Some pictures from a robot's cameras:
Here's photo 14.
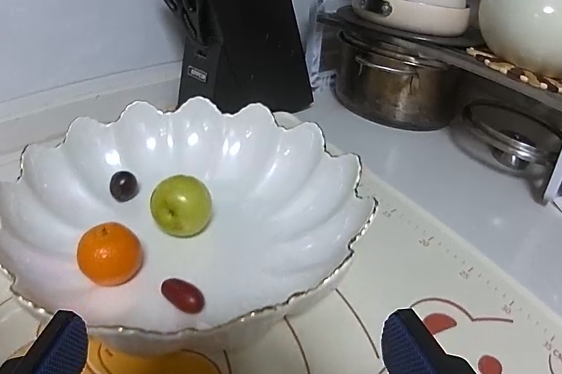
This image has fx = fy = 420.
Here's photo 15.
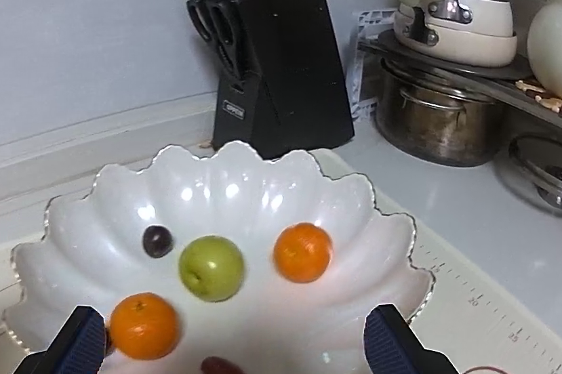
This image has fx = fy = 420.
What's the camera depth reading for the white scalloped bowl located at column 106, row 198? about 35.5 cm
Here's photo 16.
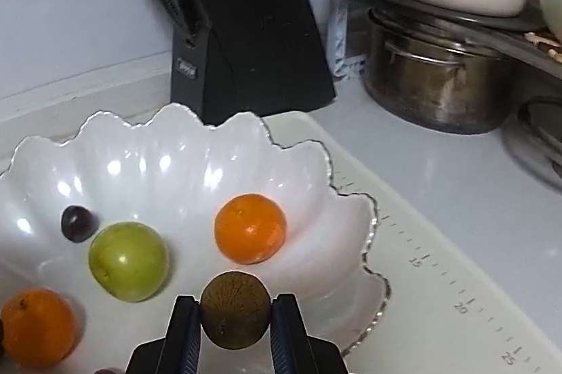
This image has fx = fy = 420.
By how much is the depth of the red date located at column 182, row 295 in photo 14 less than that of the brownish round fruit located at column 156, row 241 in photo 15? 7.7 cm
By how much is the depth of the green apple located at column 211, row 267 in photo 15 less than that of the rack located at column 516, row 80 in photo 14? 8.1 cm
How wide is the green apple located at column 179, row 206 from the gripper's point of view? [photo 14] about 4.9 cm
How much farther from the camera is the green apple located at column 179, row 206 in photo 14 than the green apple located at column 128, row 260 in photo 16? 8.3 cm
